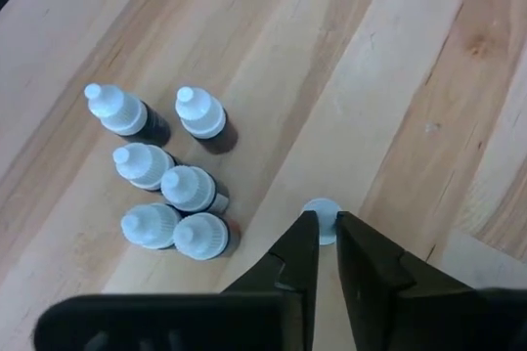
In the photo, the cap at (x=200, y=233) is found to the left of the gripper.
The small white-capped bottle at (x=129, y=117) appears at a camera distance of 13.1 centimetres.
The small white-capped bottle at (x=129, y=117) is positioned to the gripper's left.
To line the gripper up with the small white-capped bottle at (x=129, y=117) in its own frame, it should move 8.2 centimetres to the left and 3.2 centimetres up.
